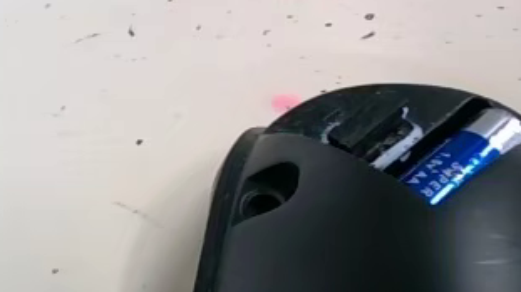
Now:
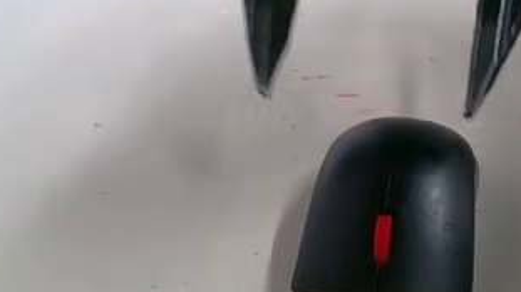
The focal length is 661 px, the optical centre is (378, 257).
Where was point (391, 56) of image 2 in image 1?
out of view
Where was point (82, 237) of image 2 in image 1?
out of view
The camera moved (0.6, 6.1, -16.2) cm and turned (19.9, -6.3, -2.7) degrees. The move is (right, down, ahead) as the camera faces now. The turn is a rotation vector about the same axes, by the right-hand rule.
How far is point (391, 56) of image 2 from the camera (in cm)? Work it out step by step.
Match in image 1: out of view, so can't triangulate
Depth by eye: about 37.4 cm
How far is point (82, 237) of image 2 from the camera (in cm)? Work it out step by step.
Match in image 1: out of view, so can't triangulate
Depth by eye: about 25.7 cm
